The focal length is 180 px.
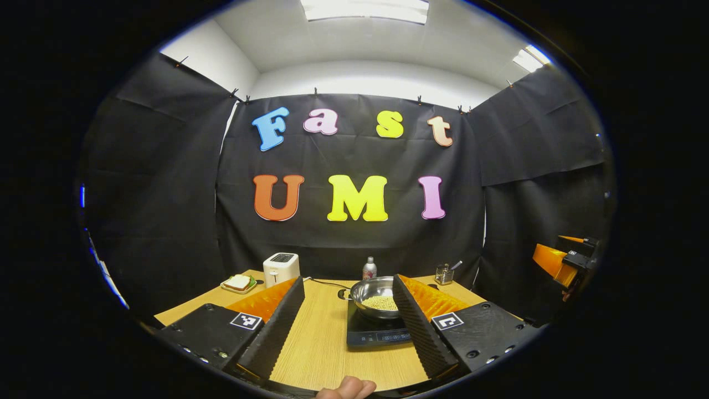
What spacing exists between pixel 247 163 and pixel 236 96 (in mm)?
832

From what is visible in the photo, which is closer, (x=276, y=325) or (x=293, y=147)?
(x=276, y=325)

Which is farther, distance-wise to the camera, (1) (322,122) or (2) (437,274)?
(1) (322,122)

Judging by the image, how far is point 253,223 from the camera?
0.93m

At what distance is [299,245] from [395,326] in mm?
719

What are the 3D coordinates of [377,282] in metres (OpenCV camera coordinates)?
(0.097, 0.355, 0.630)

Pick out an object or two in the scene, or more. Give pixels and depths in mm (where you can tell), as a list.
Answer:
- pot (376, 290): 620 mm
- tabletop (321, 343)
- cooktop (376, 332): 369 mm

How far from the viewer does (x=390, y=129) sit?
1083 millimetres

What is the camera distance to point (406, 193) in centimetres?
103.7

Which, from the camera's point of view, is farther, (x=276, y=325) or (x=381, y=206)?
(x=381, y=206)

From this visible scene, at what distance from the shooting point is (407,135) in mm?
1093

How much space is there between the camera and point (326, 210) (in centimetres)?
100.1

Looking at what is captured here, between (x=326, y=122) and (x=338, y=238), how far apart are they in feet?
2.74

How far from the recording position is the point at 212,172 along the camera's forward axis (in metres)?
0.86

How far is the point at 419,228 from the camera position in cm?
99.7

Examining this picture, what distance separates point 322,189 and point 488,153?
1205mm

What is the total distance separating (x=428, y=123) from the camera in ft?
3.57

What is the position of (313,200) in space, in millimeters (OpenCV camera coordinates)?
(-224, -16, 997)
